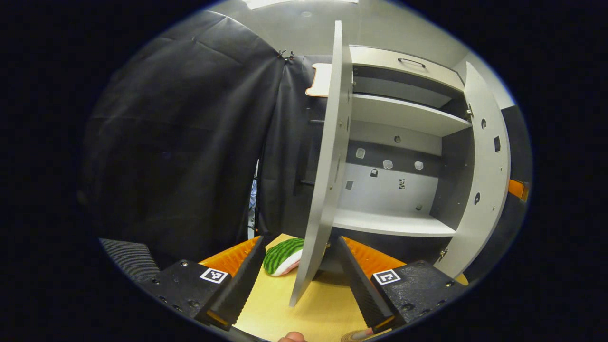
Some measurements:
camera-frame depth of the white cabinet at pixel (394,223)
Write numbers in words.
Forty-two centimetres

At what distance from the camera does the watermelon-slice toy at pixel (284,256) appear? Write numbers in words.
Forty-eight centimetres

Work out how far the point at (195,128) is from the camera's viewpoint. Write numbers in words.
Thirty-nine centimetres

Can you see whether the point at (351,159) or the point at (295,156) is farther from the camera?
The point at (295,156)

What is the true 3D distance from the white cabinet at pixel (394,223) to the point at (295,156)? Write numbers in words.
Fifty-nine centimetres

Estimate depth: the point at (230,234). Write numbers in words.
Sixty centimetres

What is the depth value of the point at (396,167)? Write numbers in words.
Fifty-eight centimetres

